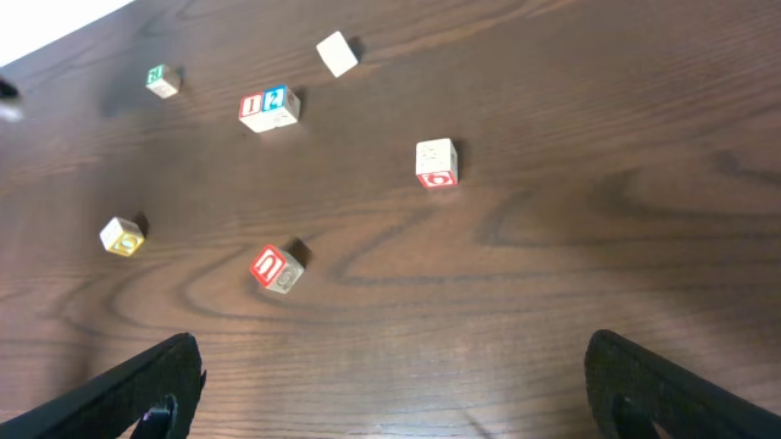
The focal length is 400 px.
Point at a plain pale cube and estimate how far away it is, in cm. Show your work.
Position in the image: (334, 50)
Endpoints: (326, 38), (347, 69)
Span in pixels = sqrt((347 - 326)**2 + (69 - 38)**2) = 37 px
True span ~ 3.9 cm
Depth = focal length * true span / span in pixels = 400 * 3.9 / 37 = 42.2 cm
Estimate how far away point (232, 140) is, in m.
0.475
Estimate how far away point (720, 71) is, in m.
0.298
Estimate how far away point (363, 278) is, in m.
0.350
